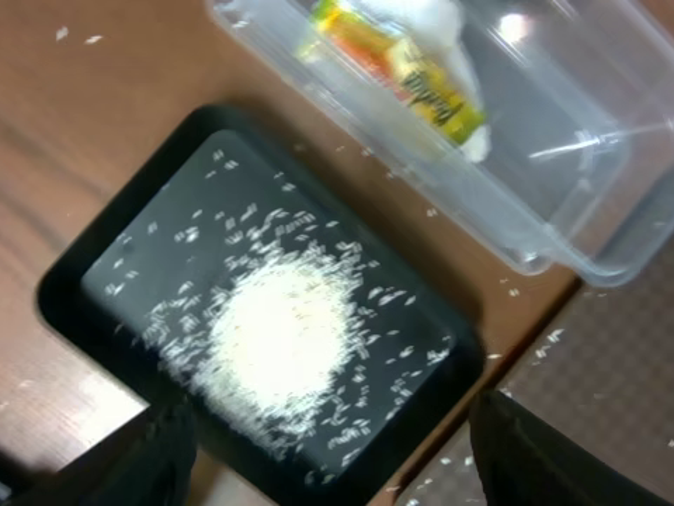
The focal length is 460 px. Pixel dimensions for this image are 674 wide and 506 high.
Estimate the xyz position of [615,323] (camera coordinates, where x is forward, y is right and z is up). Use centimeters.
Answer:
(38.6, 23.5, -6.0)

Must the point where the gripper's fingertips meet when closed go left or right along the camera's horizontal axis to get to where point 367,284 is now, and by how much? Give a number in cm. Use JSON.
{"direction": "right", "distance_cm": 2.6}

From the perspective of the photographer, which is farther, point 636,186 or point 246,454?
point 246,454

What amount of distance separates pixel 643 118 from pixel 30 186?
43.5 cm

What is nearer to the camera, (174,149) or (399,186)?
(174,149)

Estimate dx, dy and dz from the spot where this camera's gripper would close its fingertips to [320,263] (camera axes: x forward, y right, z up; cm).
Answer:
(25.4, -1.0, 2.6)

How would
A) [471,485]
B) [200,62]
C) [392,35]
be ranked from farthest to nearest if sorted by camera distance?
[471,485], [200,62], [392,35]

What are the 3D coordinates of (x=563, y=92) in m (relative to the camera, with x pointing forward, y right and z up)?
(0.364, 0.180, 0.128)

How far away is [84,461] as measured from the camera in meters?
0.06

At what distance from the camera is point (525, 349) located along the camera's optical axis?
0.38m

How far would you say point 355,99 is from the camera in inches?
12.34

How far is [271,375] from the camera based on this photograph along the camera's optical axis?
0.35 metres

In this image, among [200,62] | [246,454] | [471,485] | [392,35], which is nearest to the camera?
[392,35]

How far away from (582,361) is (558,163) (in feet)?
0.55

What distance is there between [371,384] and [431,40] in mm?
256

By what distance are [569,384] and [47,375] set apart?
41.3 cm

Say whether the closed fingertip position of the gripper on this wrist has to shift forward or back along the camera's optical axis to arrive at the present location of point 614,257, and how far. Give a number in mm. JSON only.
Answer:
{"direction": "forward", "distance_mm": 188}

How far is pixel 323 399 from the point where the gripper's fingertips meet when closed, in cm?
27.4

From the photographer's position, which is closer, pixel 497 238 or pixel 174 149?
pixel 174 149

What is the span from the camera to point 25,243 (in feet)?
1.05

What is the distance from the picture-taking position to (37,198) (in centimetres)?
31.9

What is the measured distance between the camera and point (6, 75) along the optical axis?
0.31m

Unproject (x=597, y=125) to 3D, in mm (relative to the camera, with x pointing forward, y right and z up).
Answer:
(370, 210, 103)

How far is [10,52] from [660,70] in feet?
1.39

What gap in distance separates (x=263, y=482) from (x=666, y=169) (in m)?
0.36

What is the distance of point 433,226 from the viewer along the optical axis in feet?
1.18

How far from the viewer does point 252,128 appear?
0.33 metres
